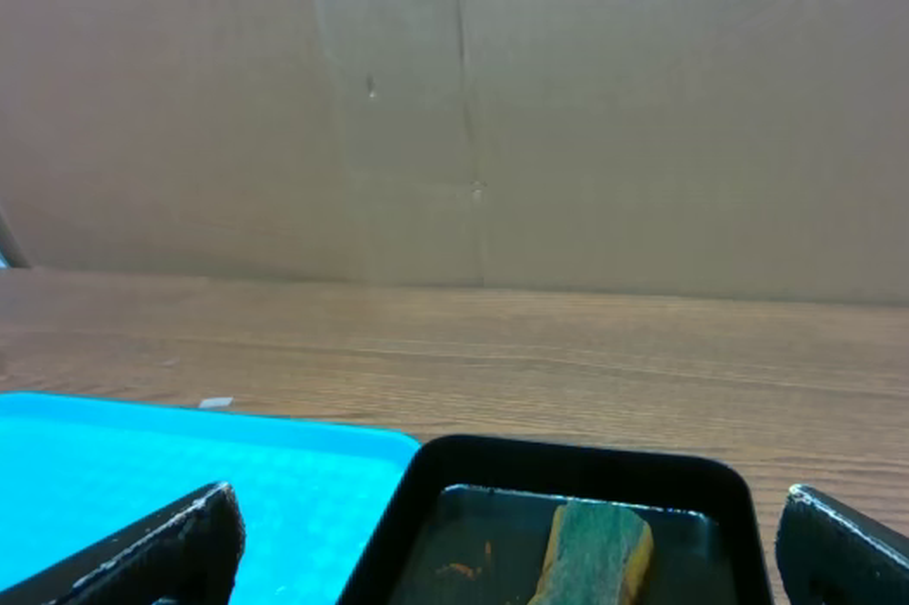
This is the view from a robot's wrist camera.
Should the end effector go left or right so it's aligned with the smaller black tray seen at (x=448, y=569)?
That's left.
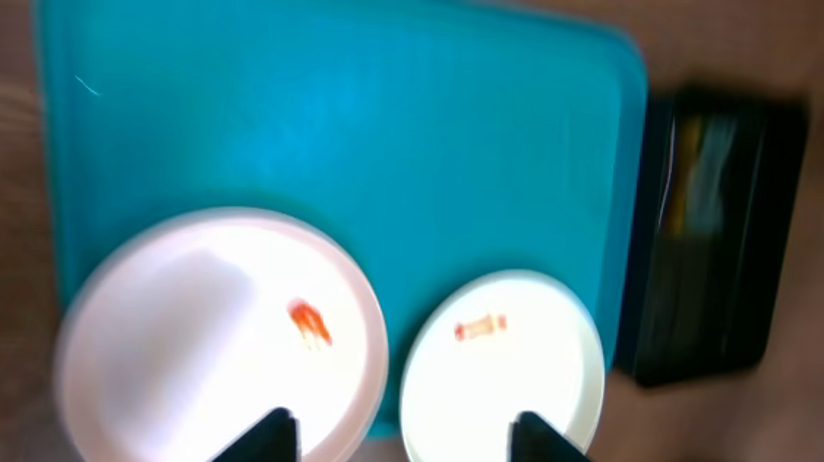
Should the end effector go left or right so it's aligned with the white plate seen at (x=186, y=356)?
That's left.
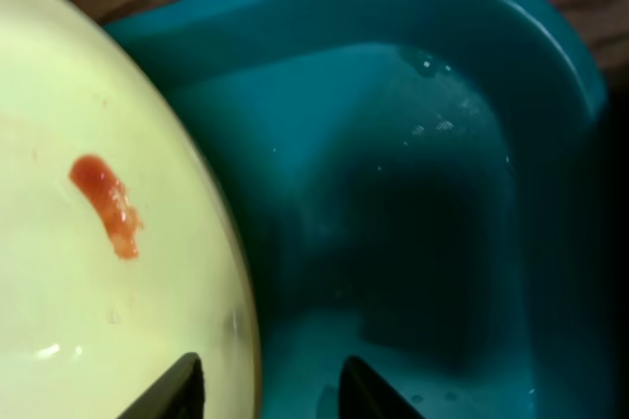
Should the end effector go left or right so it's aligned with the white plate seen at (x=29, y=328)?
That's left.
